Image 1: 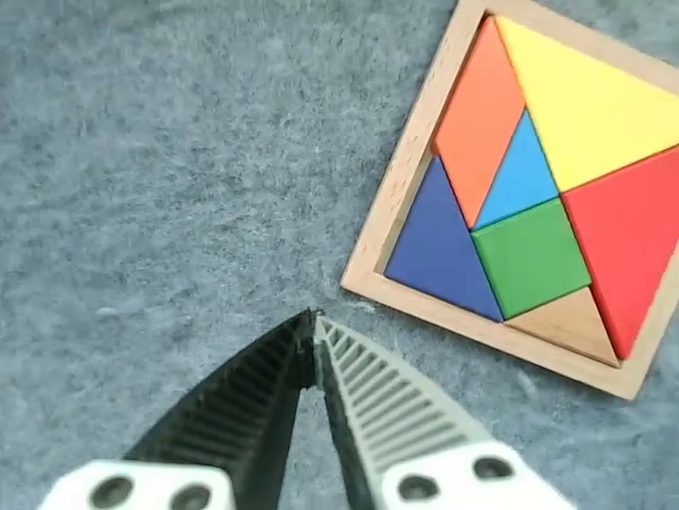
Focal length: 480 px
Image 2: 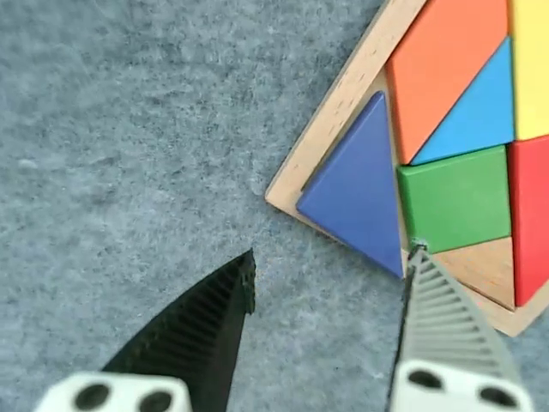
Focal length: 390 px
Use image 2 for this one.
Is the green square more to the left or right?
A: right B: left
A
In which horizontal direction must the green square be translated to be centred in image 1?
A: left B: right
A
